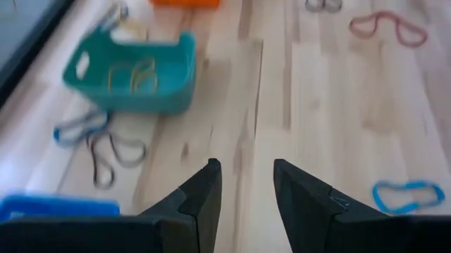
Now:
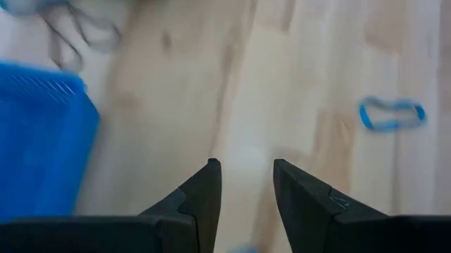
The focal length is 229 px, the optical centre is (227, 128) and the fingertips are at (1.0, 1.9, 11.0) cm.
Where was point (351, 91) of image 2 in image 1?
[361, 174]
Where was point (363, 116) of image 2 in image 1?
[377, 200]
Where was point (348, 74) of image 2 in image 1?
[354, 161]
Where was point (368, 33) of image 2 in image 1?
[364, 120]
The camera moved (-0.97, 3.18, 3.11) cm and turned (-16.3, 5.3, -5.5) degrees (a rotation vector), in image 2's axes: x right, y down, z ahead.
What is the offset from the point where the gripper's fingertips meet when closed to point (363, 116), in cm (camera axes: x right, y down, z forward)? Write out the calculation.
In image 1: (377, 200)
Lens distortion: small, but the point shifts too little to triangulate reliably
Depth: about 24.1 cm
Right of the camera: about 14.5 cm
Down from the camera: about -1.3 cm
From the fingertips = (right, down, depth) - fingertips = (14.5, -1.3, 24.1) - (1.0, 1.9, 11.0) = (13.5, -3.2, 13.1) cm
Between the fingers? no
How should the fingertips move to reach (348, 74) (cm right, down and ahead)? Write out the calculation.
In image 1: (354, 161)
Lens distortion: small
Without the rotation = (354, 161) rotated by (16.3, -5.3, 5.5) degrees = (326, 106)
Shift in y = 106 - 74 = 32 px
Pixels from centre = 106 - 128 = -22 px
Depth = (focal length * move down - pixels from centre * move ahead) / shift = (229 * 3.18 - (-22) * 3.11) / 32 = (728.22 - (-68.42)) / 32 = 796.64 / 32 = 24.9 cm
Right of the camera = (x - centre x) * depth / focal length = (348 - 227) * 24.9 / 229 = 13.2 cm
Down from the camera = (y - centre y) * depth / focal length = (74 - 128) * 24.9 / 229 = -5.9 cm
From the fingertips = (right, down, depth) - fingertips = (13.2, -5.9, 24.9) - (1.0, 1.9, 11.0) = (12.2, -7.8, 13.9) cm
Between the fingers? no
